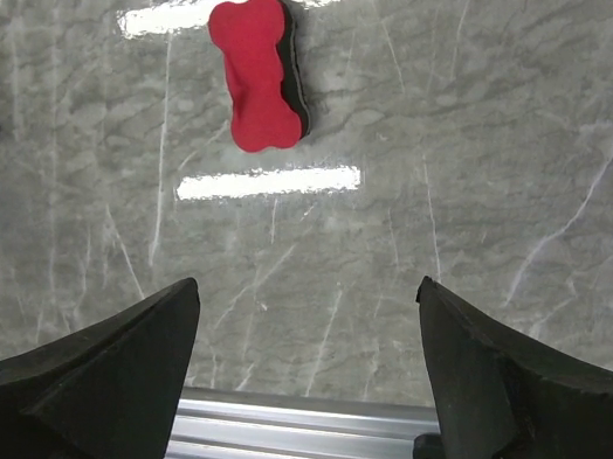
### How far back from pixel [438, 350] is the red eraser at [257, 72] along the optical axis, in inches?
3.9

